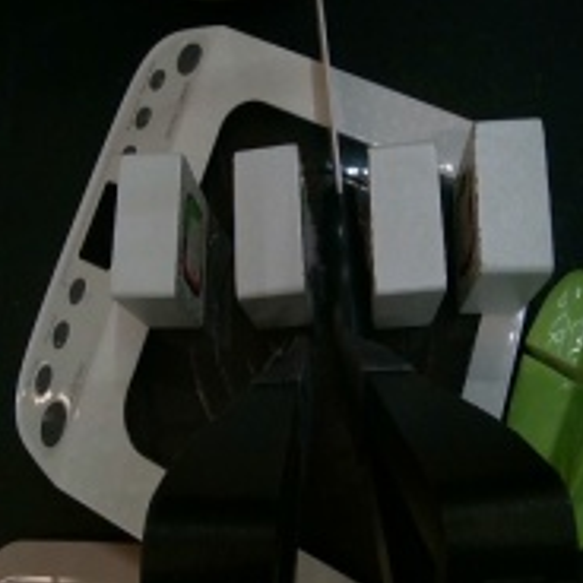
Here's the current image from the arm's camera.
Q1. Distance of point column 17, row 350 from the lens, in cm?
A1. Approximately 21.6 cm.

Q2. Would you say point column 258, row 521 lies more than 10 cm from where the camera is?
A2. Nope.

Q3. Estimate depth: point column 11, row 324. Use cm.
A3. 22.0 cm or so.

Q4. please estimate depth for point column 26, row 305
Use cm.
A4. I'd say 22.1 cm.

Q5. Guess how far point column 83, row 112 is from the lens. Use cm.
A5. Roughly 24.2 cm from the viewpoint.

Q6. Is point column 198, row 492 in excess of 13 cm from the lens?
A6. Nope.

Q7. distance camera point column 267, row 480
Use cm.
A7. Its depth is about 8.0 cm.

